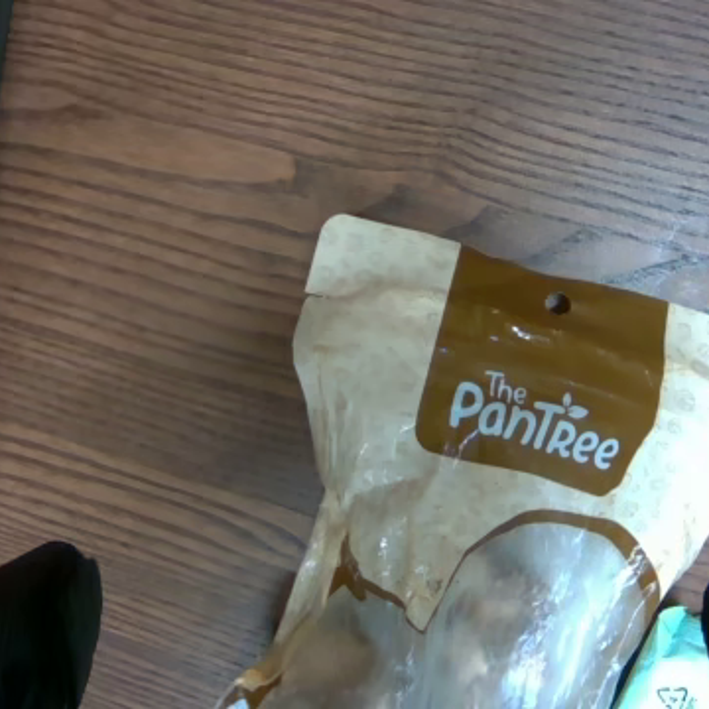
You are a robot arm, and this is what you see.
Relative to the hand, does the brown PanTree pouch fall on the left or right?

Right, no doubt.

What's the approach-axis offset to the brown PanTree pouch from the fingertips (cm)?

The brown PanTree pouch: 8.6 cm.

